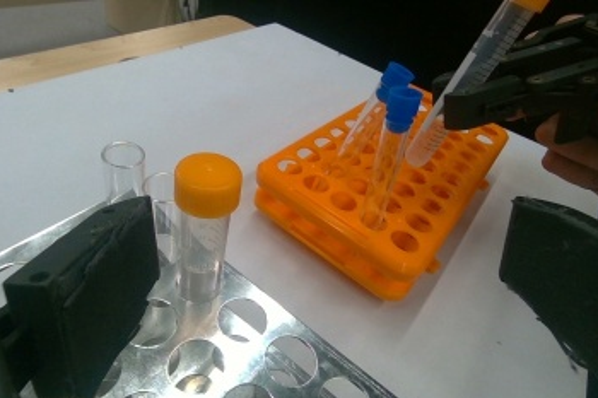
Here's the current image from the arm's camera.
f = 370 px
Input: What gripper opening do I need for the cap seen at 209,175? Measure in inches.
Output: 0.8 inches.
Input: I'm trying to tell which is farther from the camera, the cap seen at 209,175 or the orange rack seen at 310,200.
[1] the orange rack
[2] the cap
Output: 1
